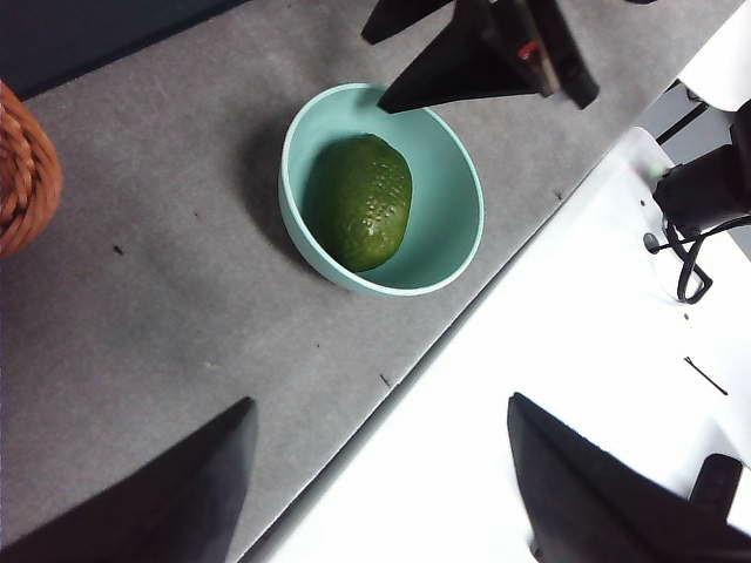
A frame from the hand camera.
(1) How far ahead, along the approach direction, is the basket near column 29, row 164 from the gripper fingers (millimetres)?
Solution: 95 millimetres in the pointing direction.
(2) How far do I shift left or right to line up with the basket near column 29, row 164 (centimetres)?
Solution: 13.2 centimetres to the left or so.
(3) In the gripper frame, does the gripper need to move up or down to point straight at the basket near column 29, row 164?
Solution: Go up.
